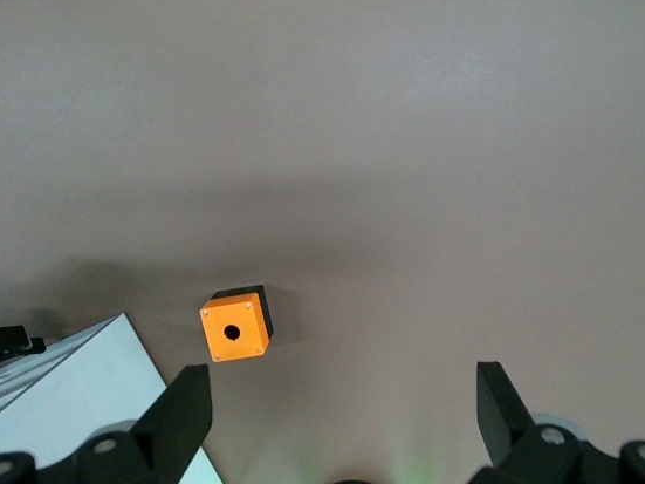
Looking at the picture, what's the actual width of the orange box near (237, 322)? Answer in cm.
about 9 cm
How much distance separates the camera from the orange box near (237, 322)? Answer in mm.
about 596 mm
